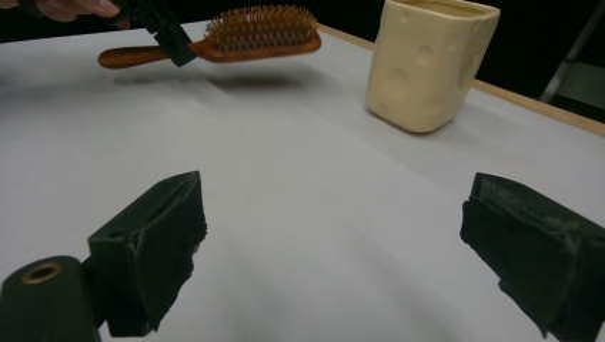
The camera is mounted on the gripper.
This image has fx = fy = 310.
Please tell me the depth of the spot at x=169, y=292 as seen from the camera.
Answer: Maybe 7.3 centimetres.
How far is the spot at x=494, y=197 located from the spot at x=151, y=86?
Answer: ~37.4 centimetres
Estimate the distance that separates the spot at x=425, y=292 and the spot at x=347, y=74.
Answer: Somewhere around 31.9 centimetres.
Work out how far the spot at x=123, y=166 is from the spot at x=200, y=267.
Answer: My estimate is 12.3 centimetres.
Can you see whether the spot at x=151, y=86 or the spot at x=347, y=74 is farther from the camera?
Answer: The spot at x=347, y=74 is the more distant one.
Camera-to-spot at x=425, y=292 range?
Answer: Maybe 17.8 centimetres.
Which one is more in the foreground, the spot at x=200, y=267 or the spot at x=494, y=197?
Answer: The spot at x=494, y=197 is closest.
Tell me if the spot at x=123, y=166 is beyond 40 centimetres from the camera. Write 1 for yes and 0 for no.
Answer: 0
